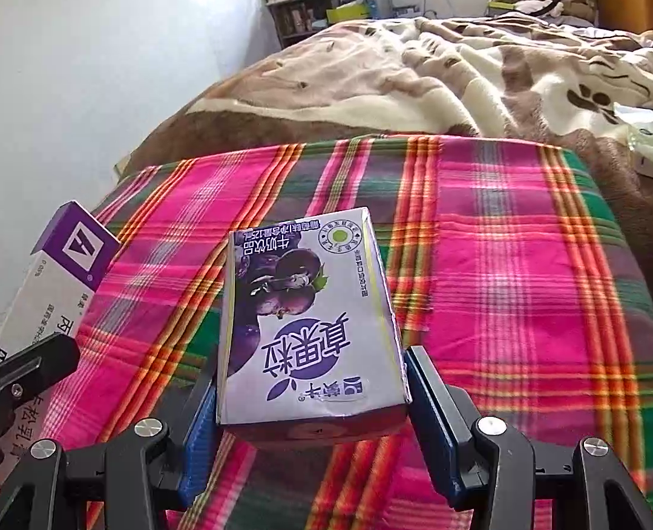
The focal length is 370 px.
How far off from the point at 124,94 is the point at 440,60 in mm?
1171

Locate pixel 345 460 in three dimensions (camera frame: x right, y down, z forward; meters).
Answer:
(0.009, 0.090, 0.156)

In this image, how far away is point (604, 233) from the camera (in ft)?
0.711

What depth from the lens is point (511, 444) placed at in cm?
6.8

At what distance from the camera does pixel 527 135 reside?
1.447 feet

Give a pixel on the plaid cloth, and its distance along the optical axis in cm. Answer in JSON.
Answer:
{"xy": [505, 285], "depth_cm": 20.6}

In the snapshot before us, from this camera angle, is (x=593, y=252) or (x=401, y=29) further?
(x=401, y=29)

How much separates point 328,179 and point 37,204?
3.734 ft

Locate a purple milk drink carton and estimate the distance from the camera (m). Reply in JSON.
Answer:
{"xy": [308, 322], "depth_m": 0.102}

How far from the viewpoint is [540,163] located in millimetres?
292

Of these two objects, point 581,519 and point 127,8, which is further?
point 127,8

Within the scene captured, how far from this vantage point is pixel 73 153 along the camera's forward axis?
104.8 cm

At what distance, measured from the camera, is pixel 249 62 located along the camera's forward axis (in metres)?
1.852

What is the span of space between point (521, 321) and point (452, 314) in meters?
0.040

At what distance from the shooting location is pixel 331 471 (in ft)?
0.503

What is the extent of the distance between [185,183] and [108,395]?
25.8 centimetres

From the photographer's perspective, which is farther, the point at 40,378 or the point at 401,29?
the point at 401,29

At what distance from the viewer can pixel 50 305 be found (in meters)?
0.125

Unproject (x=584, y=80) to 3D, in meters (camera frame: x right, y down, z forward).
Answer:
(0.491, -0.345, 0.517)
